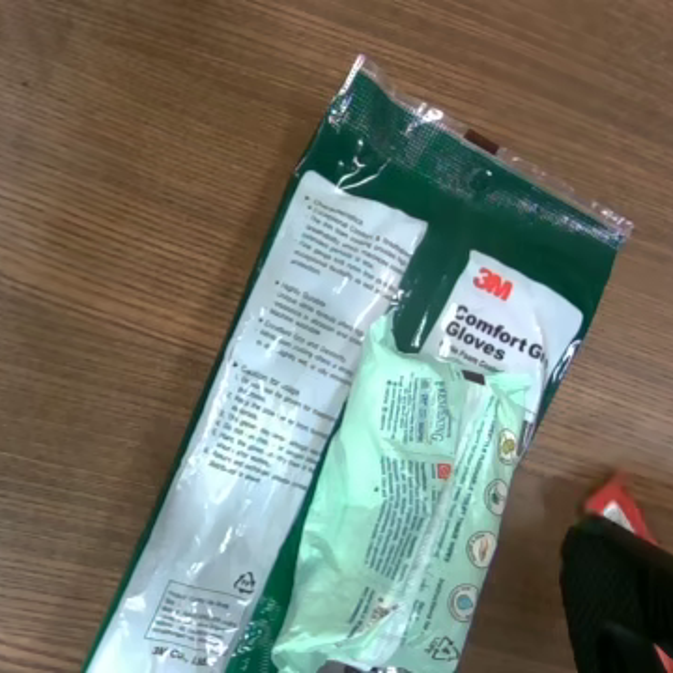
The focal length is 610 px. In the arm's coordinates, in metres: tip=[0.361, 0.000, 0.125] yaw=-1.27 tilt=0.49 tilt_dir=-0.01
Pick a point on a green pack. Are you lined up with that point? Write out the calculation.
Green pack: pixel (429, 234)
Going straight down, the gripper lands at: (188, 435)
Error right in the image ≈ 0.091 m
Error up in the image ≈ 0.077 m
Image right, in the arm's axes = (cos(yaw), sin(yaw)) = (cos(-1.27), sin(-1.27)) = (0.296, -0.955)
Image up, in the arm's axes = (-sin(yaw), cos(yaw)) = (0.955, 0.296)
Move = error right · image right + error up · image up = 0.091 · (0.296, -0.955) + 0.077 · (0.955, 0.296) = (0.100, -0.064) m
New position = tip + move = (0.361, 0.000) + (0.100, -0.064) = (0.461, -0.064) m
Length of the move = √(0.100² + (-0.064)²) = 0.119 m
Lined up (within 0.02 m)? 0.119 ≥ 0.02, so no
